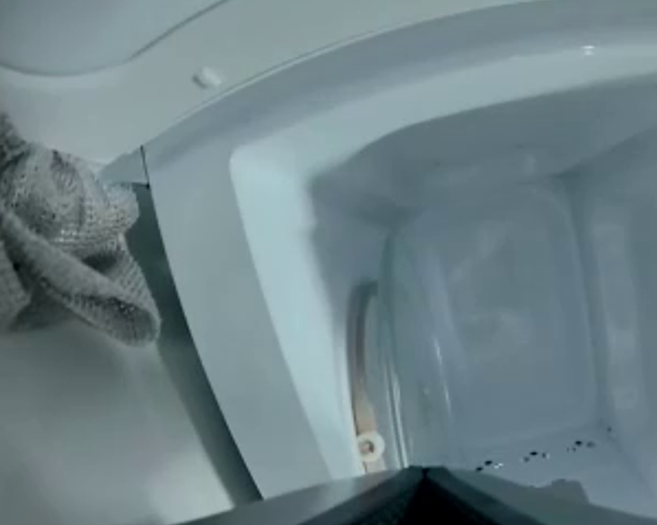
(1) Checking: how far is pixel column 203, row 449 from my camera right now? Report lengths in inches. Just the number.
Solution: 4.2
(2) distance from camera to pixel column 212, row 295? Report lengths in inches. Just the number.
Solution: 3.5
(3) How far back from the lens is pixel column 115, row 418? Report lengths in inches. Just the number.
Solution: 3.3
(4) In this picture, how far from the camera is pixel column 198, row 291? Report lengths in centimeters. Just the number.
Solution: 9.1
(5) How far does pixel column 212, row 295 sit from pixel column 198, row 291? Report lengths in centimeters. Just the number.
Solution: 0.4
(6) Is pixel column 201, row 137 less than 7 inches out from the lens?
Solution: Yes.
